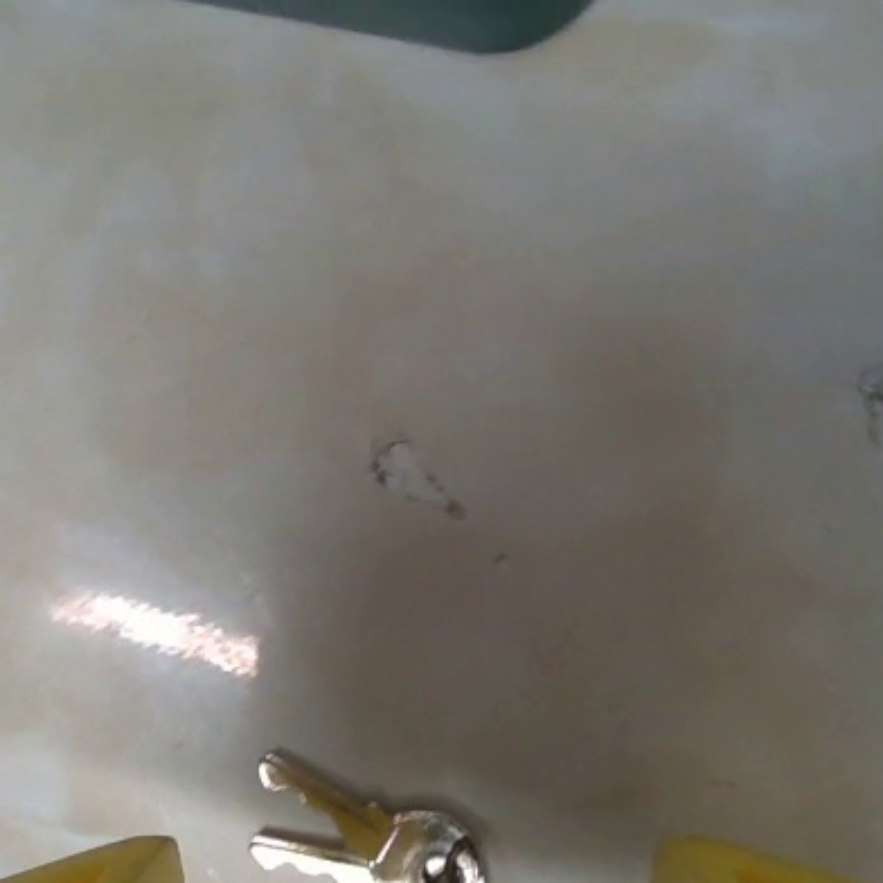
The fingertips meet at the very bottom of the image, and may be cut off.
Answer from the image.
Determine the axial distance between the fingertips and the key at x=368, y=857. Answer in a sentence.
Answer:
The forward distance from the fingertips along the approach axis to the key at x=368, y=857 is 1.5 centimetres.
Quick one: lateral offset from the jaws to the key at x=368, y=857? Answer in a sentence.
Answer:
Centering the tool tip on the key at x=368, y=857 calls for a sideways translation of 0.6 centimetres to the left.
